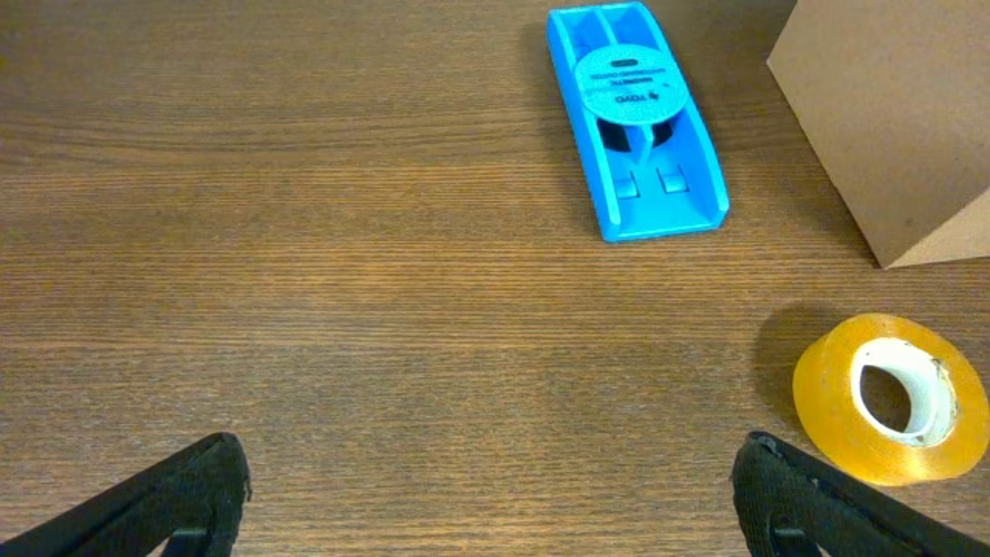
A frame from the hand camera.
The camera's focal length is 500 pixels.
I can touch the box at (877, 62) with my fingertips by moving 151 millimetres right, 63 millimetres up and 144 millimetres forward.
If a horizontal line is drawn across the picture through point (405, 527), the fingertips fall above it.
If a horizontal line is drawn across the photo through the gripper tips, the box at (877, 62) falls above it.
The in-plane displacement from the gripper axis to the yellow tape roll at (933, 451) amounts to 141 millimetres right and 47 millimetres down.
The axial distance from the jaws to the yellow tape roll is 49 millimetres.
